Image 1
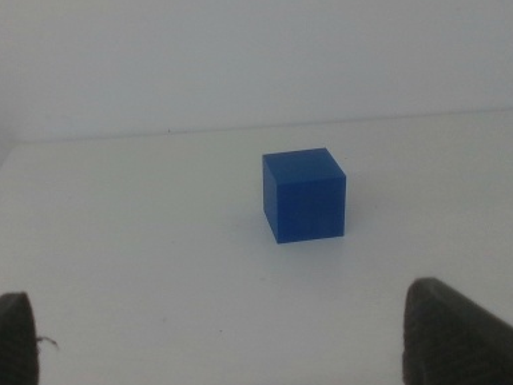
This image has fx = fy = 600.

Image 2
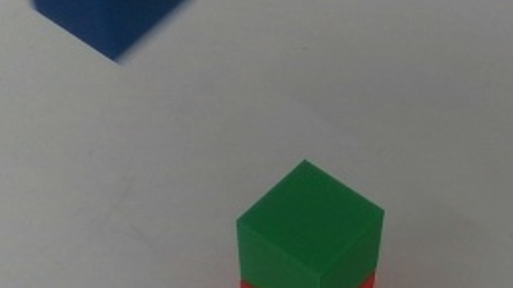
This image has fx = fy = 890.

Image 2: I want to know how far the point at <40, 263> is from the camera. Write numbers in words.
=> five hundred thirteen millimetres
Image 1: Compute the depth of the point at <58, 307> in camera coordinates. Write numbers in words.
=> three hundred ninety-six millimetres
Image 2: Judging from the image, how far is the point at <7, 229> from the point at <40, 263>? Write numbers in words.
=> thirty-two millimetres
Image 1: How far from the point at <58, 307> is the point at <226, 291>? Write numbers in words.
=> one hundred twelve millimetres
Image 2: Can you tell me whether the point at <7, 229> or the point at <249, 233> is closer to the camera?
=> the point at <249, 233>
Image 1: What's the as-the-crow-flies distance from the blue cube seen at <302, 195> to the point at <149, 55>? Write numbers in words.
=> two hundred sixty-nine millimetres
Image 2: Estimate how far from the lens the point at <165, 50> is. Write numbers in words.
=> six hundred thirty-two millimetres
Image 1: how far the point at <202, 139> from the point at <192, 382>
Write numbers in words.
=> three hundred thirty-seven millimetres
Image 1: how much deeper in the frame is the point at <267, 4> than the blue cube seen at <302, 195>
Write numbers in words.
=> one hundred sixty-three millimetres
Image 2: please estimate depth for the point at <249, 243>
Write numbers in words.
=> four hundred eleven millimetres
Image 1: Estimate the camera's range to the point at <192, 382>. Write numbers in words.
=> three hundred thirty-five millimetres
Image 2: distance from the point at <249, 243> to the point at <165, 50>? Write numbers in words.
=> two hundred fifty-four millimetres
